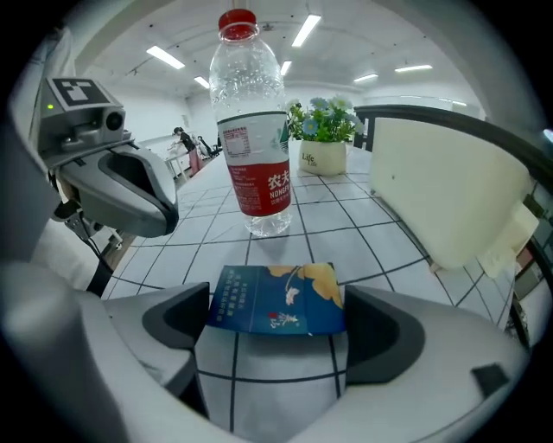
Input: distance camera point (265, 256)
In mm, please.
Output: about 129 millimetres
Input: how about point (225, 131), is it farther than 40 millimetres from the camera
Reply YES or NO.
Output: YES
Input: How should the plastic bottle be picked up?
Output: Gently around its middle, keeping it upright.
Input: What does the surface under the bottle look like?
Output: It is a white surface with a grid of dark lines.
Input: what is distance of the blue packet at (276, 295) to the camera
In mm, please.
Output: about 83 millimetres
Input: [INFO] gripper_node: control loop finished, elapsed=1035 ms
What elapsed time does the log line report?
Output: 1035 ms
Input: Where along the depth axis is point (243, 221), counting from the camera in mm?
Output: about 180 millimetres
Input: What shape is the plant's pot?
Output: The pot is round, like a small cup or bowl.
